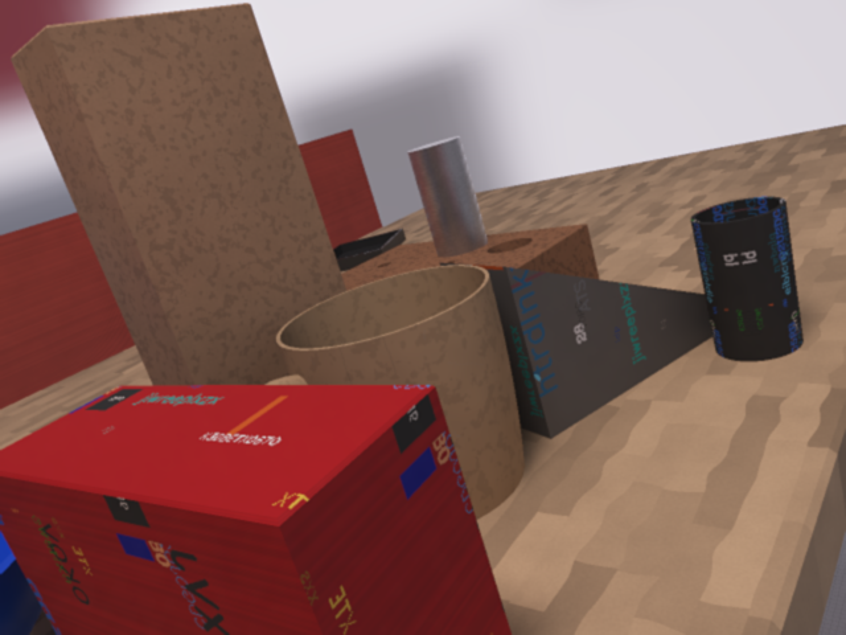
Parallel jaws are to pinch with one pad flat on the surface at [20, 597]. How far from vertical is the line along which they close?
Approx. 68 degrees
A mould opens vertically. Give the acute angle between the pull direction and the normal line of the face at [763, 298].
Approx. 89 degrees
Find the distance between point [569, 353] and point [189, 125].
Approx. 6.3 in
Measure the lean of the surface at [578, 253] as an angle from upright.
Approx. 0 degrees
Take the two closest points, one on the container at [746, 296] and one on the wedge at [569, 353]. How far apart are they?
Approx. 0.2 in
